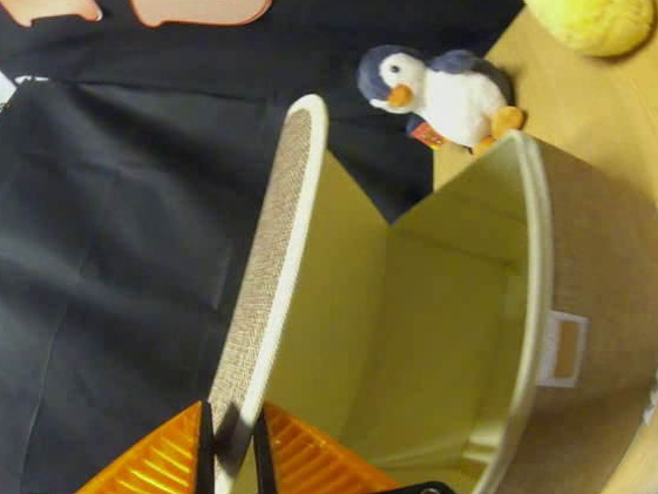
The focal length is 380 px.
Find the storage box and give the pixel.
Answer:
(591,323)

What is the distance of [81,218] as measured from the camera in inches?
36.00

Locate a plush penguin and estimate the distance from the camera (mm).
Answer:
(450, 100), 462 mm

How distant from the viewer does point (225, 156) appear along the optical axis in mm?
1022

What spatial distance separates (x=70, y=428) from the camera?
752 mm

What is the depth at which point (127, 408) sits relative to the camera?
0.807m

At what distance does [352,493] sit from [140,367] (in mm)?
941

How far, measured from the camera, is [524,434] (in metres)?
0.141

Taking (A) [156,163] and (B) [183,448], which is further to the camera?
(A) [156,163]

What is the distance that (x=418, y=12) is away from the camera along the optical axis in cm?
58.9

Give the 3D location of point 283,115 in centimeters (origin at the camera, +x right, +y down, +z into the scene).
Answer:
(-11.5, -42.9, 103.7)

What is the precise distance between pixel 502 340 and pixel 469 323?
57mm

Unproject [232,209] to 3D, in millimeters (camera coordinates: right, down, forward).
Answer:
(-251, -115, 989)

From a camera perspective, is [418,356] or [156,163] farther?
[156,163]

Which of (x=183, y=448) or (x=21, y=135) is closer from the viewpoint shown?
(x=183, y=448)

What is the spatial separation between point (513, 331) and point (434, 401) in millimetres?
122

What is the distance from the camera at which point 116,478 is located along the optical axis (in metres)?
0.076

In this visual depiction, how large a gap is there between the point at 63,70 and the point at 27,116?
0.241 metres

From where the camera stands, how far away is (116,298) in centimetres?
88.1
